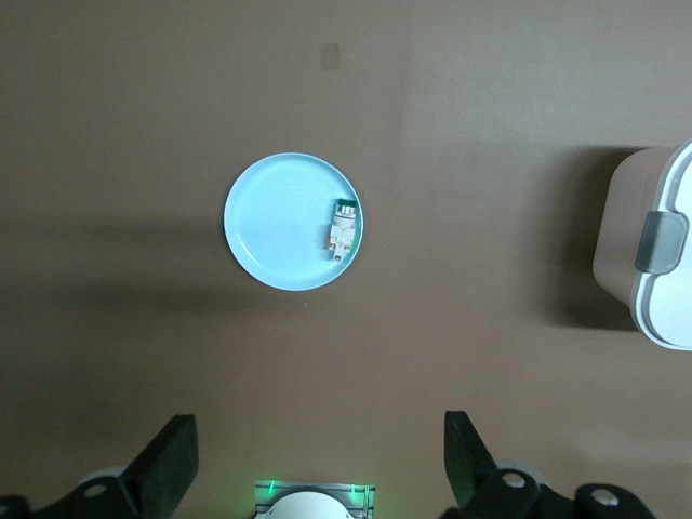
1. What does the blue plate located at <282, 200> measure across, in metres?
0.185m
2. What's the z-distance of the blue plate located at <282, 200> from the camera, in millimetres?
563mm
